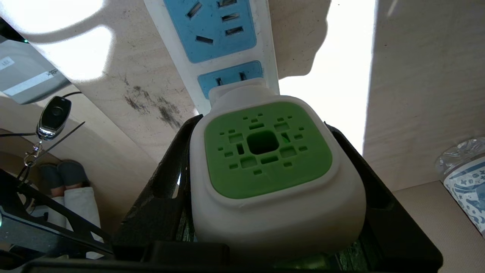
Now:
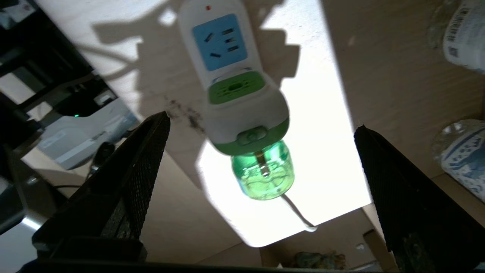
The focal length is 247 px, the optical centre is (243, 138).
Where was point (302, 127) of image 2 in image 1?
hidden
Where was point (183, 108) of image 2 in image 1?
[152, 97]
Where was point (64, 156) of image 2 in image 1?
[16, 89]
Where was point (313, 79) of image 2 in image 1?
[335, 79]
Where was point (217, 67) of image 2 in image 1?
[206, 58]
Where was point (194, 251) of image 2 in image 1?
hidden
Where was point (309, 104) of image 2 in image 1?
[321, 107]
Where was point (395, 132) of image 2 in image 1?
[407, 142]
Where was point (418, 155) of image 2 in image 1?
[421, 165]
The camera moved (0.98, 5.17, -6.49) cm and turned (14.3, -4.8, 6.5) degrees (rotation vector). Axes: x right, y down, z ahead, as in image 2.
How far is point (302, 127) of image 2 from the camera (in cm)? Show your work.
Match in image 1: hidden, so can't triangulate
Estimated depth: about 27.3 cm
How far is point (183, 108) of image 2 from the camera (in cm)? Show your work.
Match in image 1: (152, 97)
Lens distortion: small
With the camera's turn undone = (152, 97) rotated by (-14.3, 4.8, -6.5) degrees = (175, 168)
Shift in y = 168 - 108 = 60 px
Pixels from centre = 168 - 138 = 30 px
Depth = (focal length * move down - pixels from centre * move ahead) / shift = (247 * 5.17 - 30 * (-6.49)) / 60 = (1276.99 - (-194.7)) / 60 = 1471.69 / 60 = 24.5 cm
